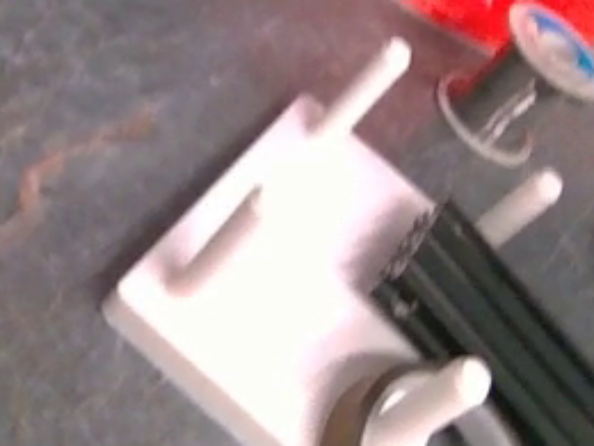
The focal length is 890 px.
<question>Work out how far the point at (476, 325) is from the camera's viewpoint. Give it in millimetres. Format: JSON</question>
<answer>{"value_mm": 359}</answer>
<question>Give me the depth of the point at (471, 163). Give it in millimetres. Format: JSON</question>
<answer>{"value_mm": 489}</answer>
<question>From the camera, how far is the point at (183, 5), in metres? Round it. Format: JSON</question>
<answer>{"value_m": 0.43}</answer>
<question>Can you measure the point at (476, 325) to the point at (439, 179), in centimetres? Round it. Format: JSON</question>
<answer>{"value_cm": 12}</answer>
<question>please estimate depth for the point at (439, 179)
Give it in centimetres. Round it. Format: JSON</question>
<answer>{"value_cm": 46}</answer>
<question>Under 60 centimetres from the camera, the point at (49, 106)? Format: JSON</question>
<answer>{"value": true}</answer>
